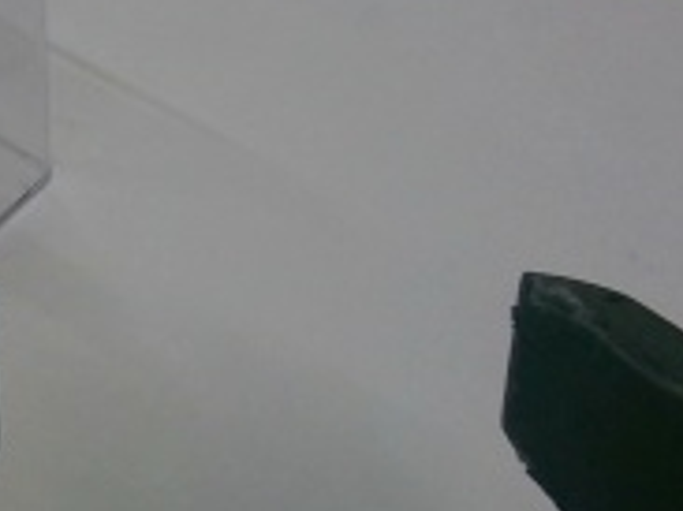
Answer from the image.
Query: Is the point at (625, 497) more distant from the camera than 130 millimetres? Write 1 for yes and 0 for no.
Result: 0
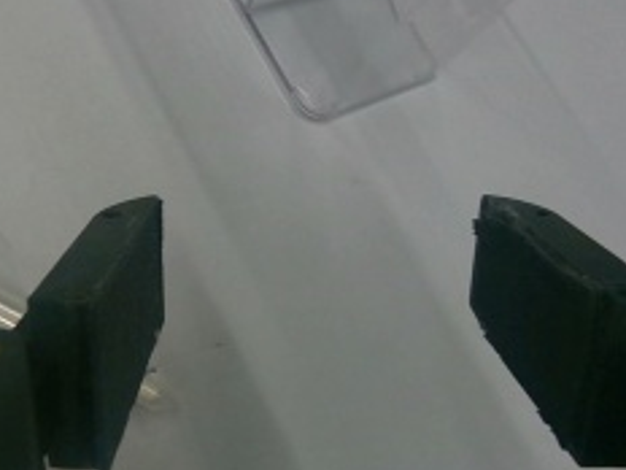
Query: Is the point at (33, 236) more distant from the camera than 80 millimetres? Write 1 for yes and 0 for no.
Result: 1
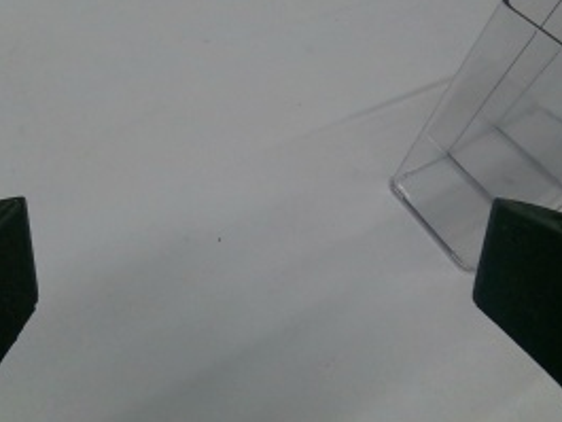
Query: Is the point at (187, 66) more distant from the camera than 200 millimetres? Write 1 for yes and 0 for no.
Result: 1
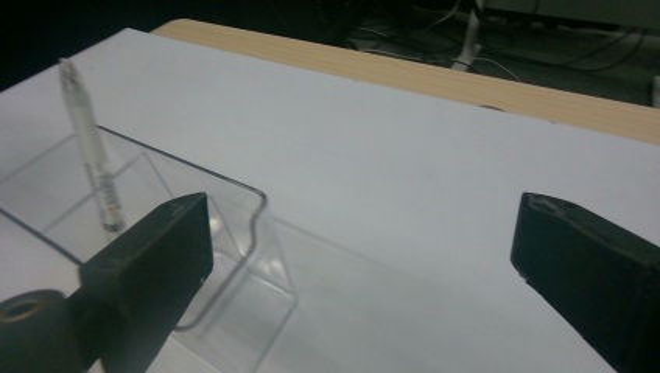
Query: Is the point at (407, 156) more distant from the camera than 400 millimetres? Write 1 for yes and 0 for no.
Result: 0
